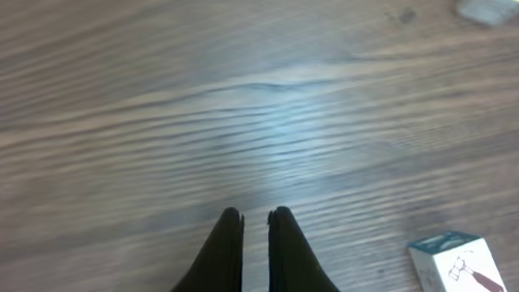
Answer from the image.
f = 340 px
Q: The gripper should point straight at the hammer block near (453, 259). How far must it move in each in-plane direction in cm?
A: 10.1 right, then 6.9 down
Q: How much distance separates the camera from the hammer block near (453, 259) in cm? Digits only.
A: 16.6
